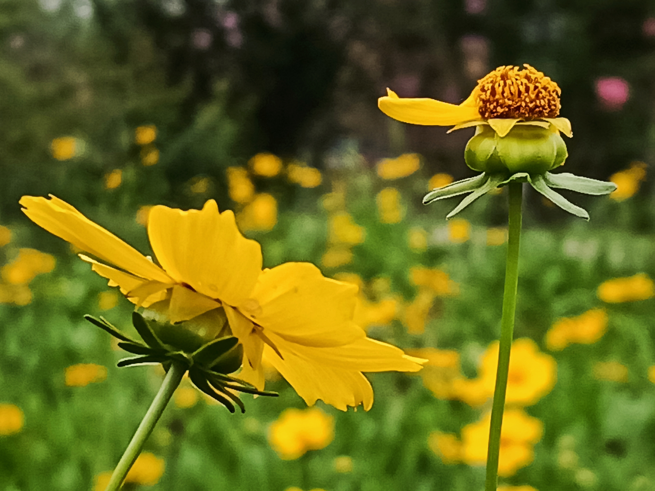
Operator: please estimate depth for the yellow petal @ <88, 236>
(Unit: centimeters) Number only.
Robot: 13.6
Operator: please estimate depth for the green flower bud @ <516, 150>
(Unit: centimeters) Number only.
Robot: 15.9
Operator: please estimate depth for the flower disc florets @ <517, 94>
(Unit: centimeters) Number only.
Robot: 17.5
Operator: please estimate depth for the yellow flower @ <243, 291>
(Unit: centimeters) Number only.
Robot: 13.8
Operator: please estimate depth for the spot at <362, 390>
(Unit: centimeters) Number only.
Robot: 15.0
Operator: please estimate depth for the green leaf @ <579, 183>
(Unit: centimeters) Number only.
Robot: 15.7
